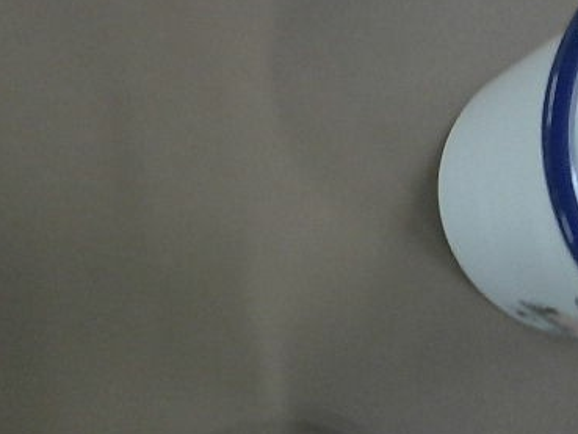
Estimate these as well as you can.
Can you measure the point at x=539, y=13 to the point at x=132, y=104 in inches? Around 5.8 inches.
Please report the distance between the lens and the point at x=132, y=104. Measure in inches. Around 9.6 inches.
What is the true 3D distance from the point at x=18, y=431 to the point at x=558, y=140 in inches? Around 7.2 inches.
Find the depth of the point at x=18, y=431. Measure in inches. Around 9.1 inches.
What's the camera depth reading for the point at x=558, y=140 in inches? Around 6.2 inches.
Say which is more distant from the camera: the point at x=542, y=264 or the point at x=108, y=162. The point at x=108, y=162.
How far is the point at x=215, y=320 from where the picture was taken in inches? Around 9.5 inches.
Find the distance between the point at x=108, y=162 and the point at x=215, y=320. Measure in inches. Around 2.5 inches.
